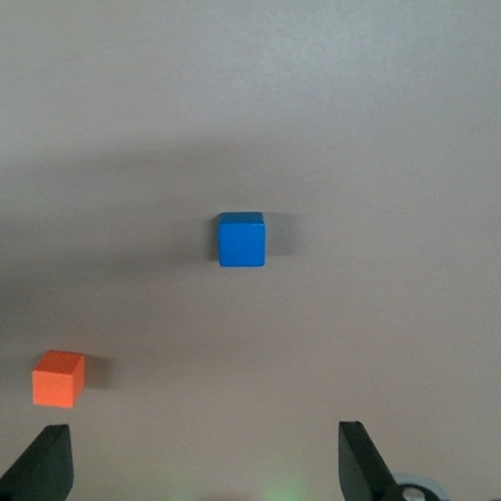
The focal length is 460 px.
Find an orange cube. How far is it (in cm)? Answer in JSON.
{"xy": [59, 377], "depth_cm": 55.5}
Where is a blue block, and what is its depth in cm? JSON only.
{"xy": [241, 228], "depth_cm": 48.5}
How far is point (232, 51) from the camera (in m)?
0.468
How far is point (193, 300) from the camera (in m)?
0.568
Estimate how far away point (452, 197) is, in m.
0.518
